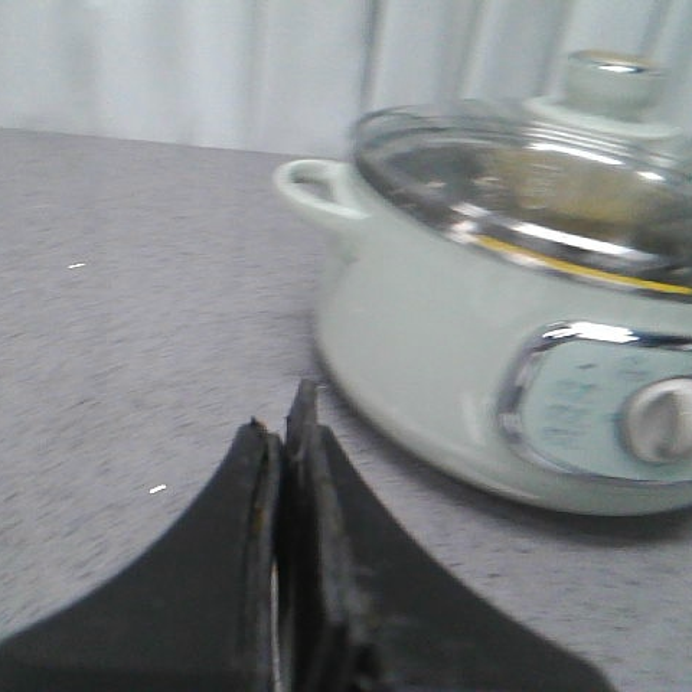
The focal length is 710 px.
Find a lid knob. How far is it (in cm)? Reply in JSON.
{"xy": [610, 85], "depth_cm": 32.7}
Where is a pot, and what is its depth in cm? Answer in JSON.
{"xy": [537, 302], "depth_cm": 27.9}
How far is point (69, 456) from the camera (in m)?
0.342
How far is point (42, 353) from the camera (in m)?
0.408
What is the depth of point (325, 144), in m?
0.759
